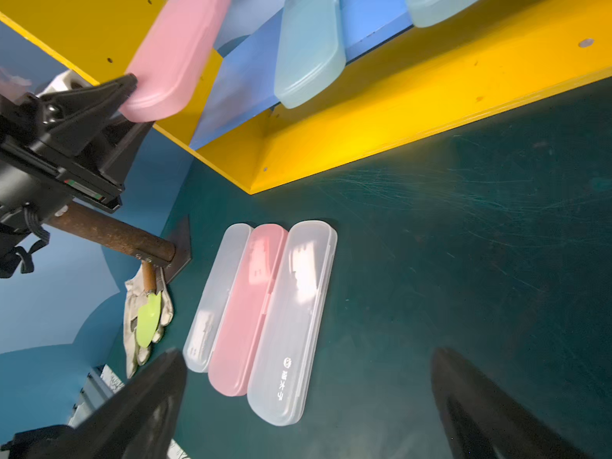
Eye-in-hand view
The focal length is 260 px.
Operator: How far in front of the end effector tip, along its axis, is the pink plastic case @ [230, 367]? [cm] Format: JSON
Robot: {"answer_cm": 16.5}
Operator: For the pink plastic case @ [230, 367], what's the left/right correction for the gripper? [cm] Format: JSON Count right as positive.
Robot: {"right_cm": -9.7}
